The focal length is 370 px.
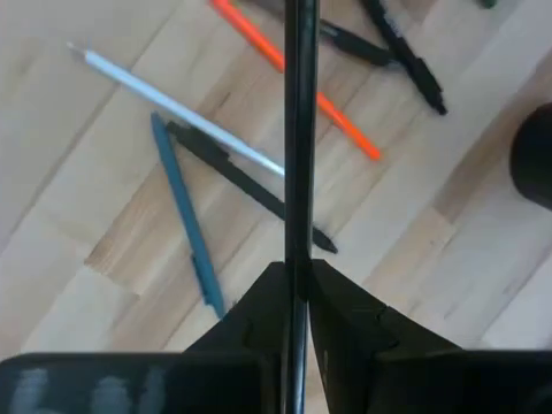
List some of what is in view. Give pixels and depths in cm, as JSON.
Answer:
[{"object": "thin dark pen", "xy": [297, 138], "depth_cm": 8.9}, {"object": "black pen", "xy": [248, 184], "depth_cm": 24.7}, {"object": "blue pen", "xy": [185, 219], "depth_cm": 24.2}, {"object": "white pen", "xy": [174, 109], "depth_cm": 22.7}, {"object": "orange pencil", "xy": [270, 50], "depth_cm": 23.2}]

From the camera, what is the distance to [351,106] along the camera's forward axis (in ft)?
0.85

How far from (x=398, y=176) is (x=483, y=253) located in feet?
0.35

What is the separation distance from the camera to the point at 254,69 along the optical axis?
237 mm

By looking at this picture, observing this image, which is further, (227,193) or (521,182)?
(521,182)

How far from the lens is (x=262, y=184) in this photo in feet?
0.83

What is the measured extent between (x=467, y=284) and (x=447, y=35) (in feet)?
0.65

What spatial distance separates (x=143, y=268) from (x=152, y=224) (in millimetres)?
31

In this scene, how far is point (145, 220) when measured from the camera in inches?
9.49

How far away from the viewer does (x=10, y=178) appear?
216 mm

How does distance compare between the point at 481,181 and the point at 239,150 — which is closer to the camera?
the point at 239,150

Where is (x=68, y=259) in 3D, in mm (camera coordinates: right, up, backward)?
(-135, -34, -235)

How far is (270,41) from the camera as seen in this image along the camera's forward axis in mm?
235

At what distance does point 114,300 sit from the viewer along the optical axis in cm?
24.8

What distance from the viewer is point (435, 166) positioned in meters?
0.28

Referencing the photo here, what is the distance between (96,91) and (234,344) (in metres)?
0.21

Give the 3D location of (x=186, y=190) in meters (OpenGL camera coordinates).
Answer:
(-0.059, 0.011, -0.243)

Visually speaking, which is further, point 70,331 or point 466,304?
point 466,304
